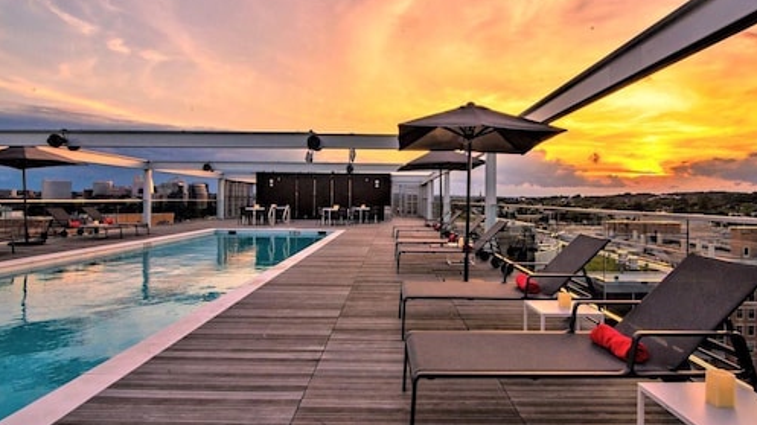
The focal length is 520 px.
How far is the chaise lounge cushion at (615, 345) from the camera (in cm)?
244.1
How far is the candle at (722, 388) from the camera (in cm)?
177.0
